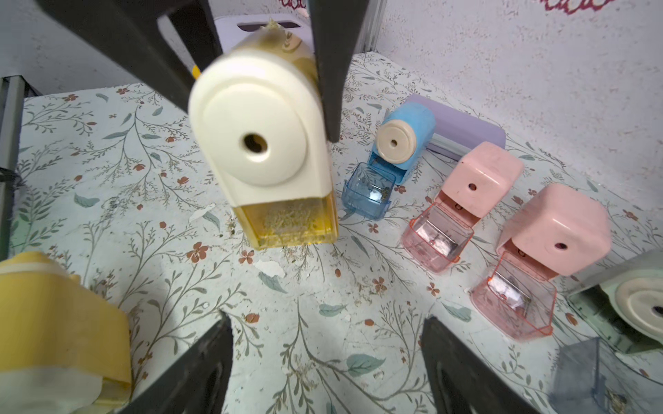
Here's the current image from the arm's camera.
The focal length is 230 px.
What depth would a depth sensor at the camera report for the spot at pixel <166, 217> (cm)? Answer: It's about 24.1 centimeters away.
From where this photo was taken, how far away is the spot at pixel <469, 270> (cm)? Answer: I'd estimate 25.2 centimeters.
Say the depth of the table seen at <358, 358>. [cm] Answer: Looks like 18.7 centimeters.
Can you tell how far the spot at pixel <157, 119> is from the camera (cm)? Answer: It's about 33.8 centimeters away.
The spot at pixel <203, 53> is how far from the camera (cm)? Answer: Looks like 10.8 centimeters.
